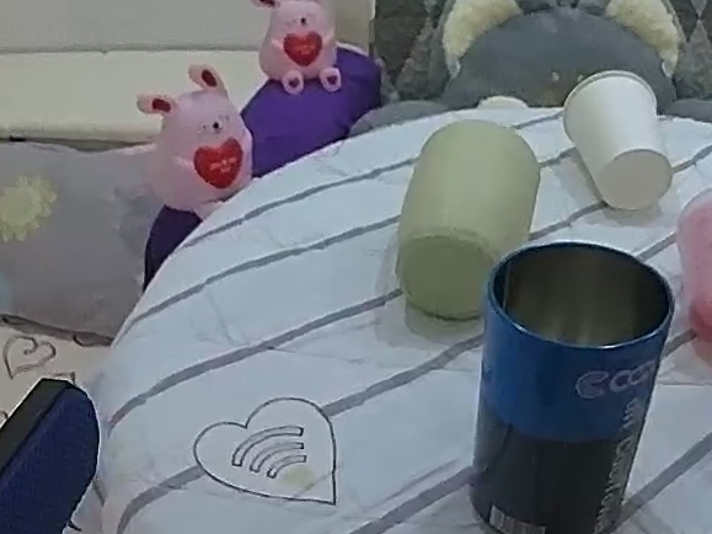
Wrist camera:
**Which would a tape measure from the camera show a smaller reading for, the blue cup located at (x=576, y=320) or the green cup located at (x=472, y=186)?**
the blue cup

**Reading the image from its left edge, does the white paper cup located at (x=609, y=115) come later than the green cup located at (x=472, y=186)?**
yes

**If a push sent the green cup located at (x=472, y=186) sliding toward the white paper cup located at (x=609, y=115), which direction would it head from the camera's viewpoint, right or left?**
right

